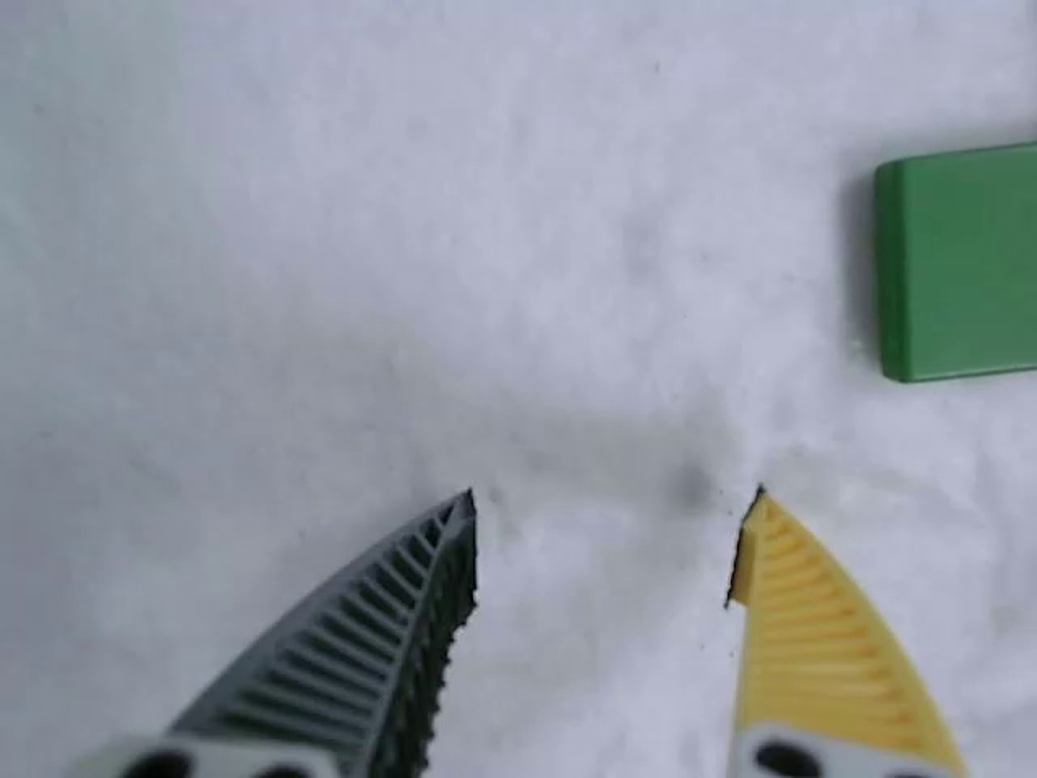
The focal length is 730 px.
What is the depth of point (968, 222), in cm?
11.3
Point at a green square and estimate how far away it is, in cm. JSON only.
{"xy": [956, 261], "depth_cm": 11.5}
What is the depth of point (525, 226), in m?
0.126
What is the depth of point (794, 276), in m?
0.125
